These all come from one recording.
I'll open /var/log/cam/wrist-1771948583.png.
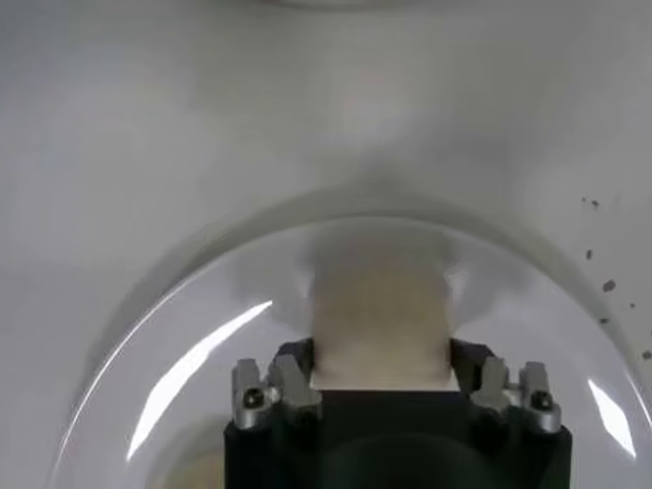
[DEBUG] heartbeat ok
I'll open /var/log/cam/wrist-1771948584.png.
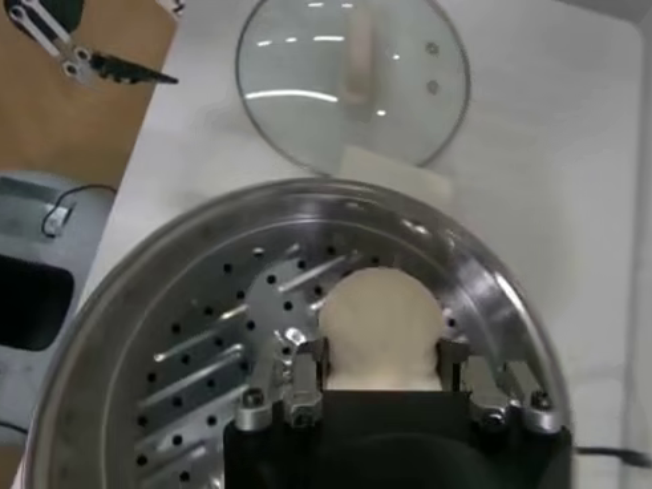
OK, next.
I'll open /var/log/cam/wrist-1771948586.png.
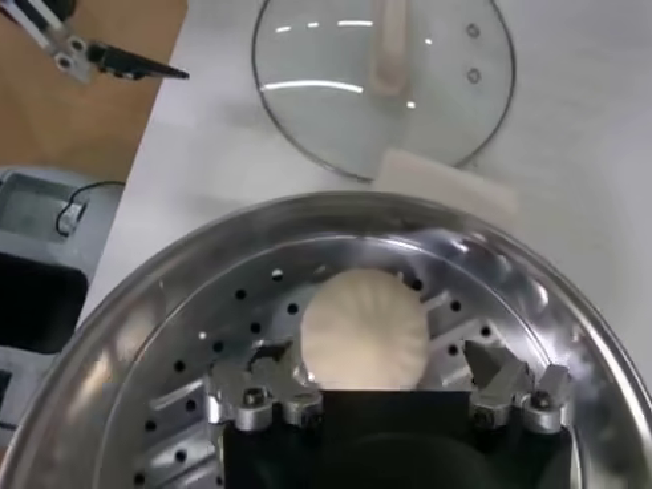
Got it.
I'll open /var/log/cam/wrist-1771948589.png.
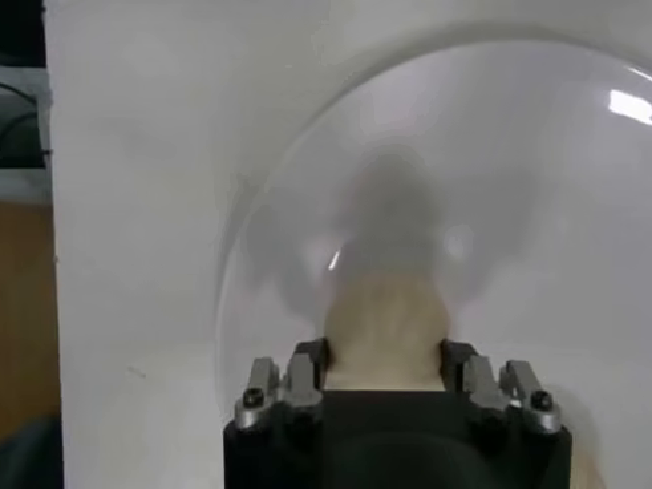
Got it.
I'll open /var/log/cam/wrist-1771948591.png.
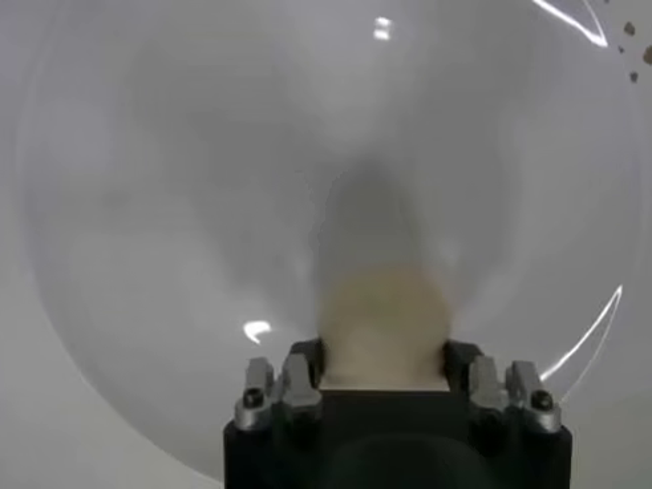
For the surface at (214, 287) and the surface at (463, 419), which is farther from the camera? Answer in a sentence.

I'd go with the surface at (214, 287).

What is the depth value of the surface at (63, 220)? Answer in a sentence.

The camera is 22.4 centimetres from the surface at (63, 220).

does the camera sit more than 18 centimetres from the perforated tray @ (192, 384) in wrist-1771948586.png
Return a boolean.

True

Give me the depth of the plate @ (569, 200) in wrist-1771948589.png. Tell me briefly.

Approximately 23.8 centimetres.

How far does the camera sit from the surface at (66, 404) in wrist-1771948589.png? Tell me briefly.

Looks like 25.9 centimetres.

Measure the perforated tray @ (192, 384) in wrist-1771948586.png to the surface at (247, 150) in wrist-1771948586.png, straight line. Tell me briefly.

Close to 25.8 centimetres.

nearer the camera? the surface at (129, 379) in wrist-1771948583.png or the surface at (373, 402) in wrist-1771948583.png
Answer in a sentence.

The surface at (373, 402) in wrist-1771948583.png sits closer.

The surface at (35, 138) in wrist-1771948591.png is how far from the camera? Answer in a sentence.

It's 21.7 centimetres away.

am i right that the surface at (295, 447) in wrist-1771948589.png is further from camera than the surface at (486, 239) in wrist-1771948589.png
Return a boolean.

False

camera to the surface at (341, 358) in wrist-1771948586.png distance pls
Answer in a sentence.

It's 22.8 centimetres away.

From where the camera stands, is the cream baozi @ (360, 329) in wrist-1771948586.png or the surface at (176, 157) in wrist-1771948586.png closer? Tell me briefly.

Should be the cream baozi @ (360, 329) in wrist-1771948586.png.

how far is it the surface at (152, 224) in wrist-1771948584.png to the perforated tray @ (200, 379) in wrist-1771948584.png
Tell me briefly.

Approximately 23.0 centimetres.

